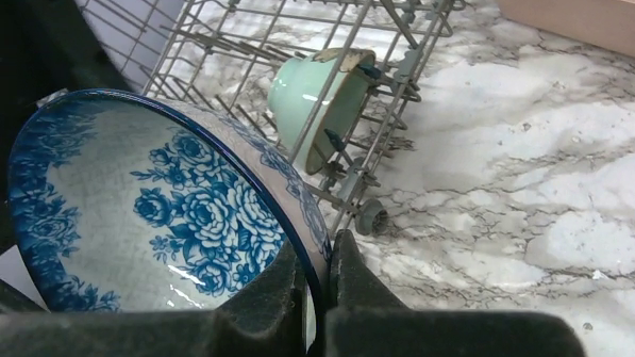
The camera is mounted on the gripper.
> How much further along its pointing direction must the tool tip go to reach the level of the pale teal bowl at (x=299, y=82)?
19.4 centimeters
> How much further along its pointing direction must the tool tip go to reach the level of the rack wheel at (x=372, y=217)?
14.1 centimeters
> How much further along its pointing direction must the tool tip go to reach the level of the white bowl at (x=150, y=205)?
1.9 centimeters
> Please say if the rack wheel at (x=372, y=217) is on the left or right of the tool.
Right
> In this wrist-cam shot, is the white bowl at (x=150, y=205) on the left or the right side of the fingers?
Left
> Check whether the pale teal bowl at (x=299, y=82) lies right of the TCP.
No
